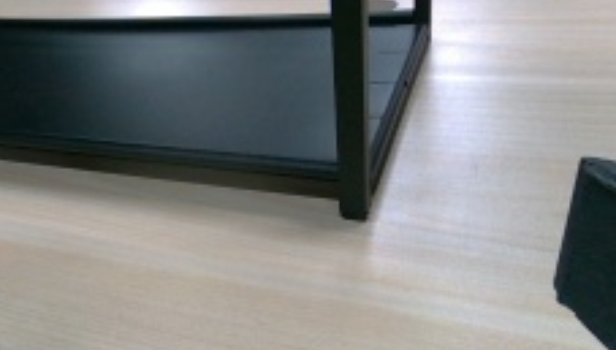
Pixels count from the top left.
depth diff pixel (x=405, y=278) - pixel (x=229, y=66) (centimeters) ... -20.7
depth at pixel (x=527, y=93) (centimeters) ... 44.5
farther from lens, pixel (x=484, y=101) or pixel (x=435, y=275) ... pixel (x=484, y=101)
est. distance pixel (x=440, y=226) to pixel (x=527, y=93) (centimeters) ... 17.6
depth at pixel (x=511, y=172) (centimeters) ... 35.8
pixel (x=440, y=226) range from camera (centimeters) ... 31.7
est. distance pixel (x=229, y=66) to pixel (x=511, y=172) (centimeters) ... 24.1
